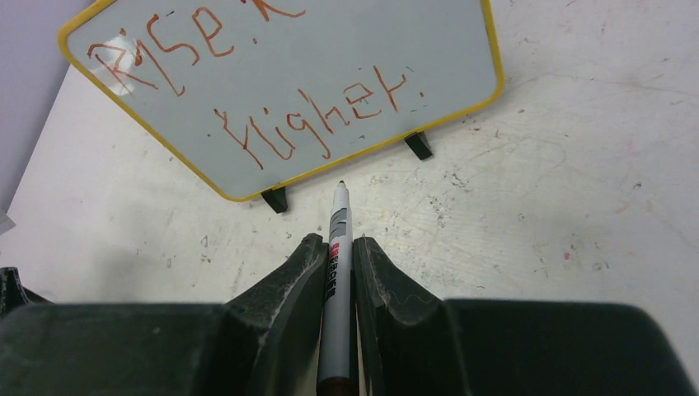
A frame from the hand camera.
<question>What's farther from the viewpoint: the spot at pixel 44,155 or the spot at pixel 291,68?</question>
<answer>the spot at pixel 44,155</answer>
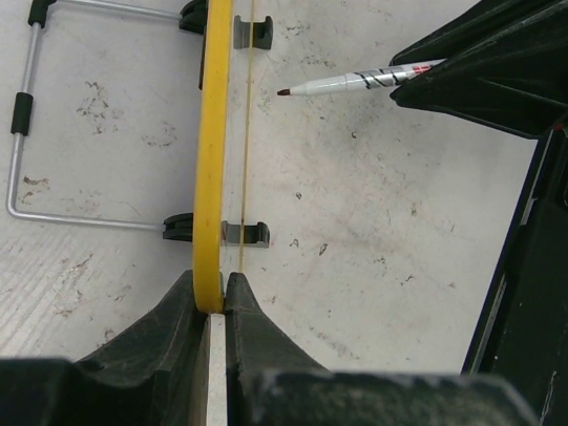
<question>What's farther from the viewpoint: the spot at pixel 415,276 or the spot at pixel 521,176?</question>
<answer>the spot at pixel 521,176</answer>
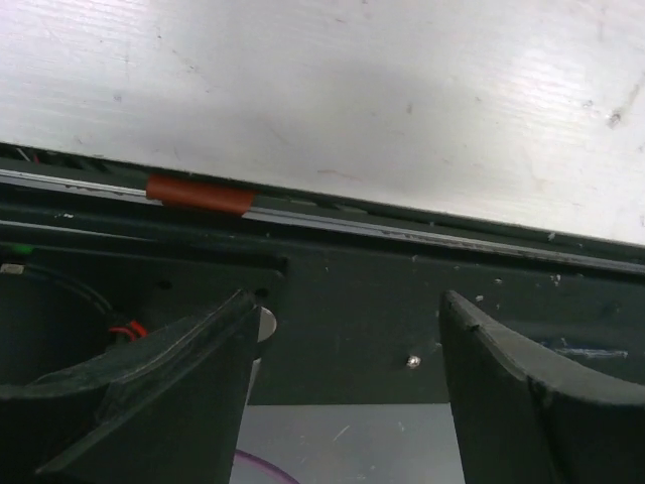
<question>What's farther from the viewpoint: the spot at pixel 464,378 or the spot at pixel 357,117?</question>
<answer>the spot at pixel 357,117</answer>
